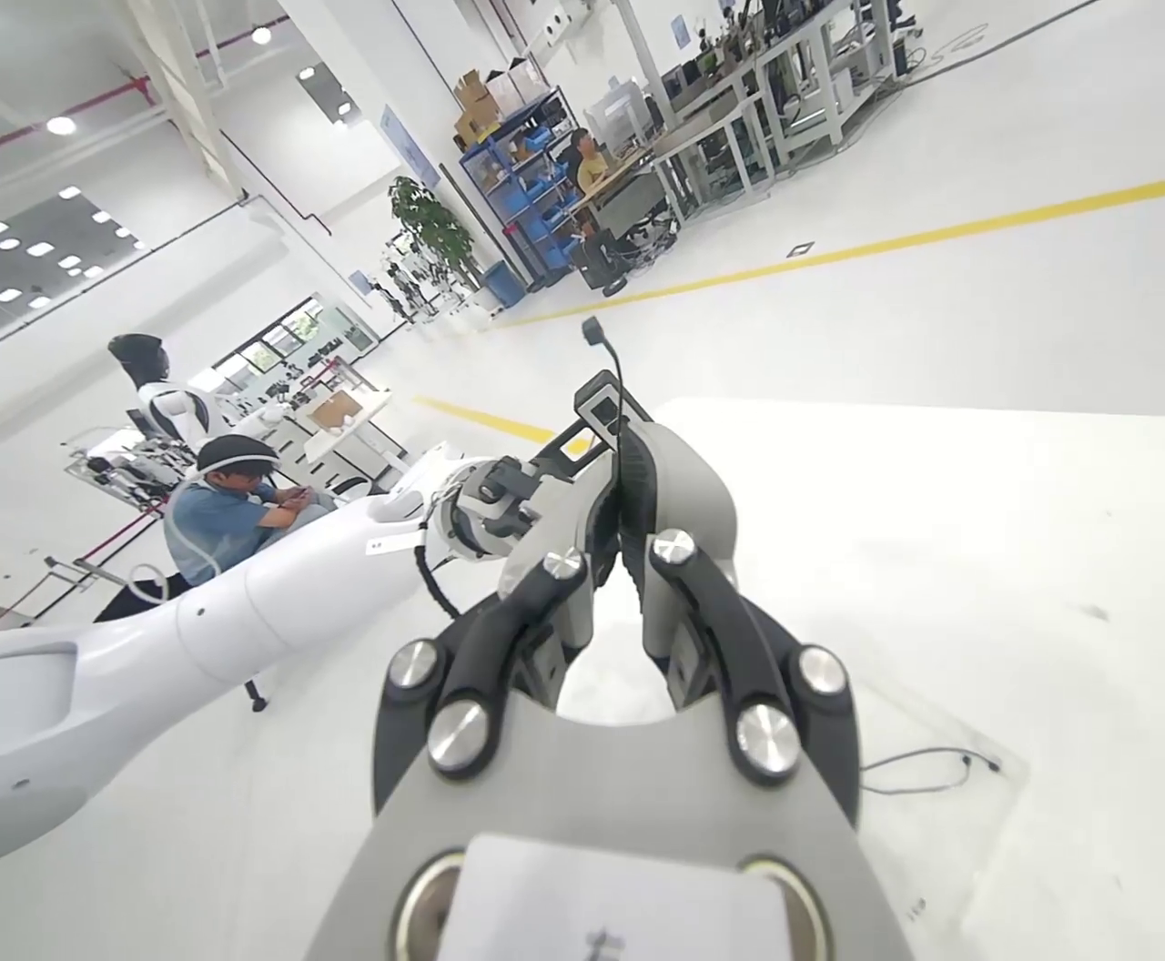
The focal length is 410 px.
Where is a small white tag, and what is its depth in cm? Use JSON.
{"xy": [528, 899], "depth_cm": 4.3}
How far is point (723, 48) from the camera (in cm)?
325.0
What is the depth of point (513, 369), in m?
3.704
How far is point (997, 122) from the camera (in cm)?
217.1
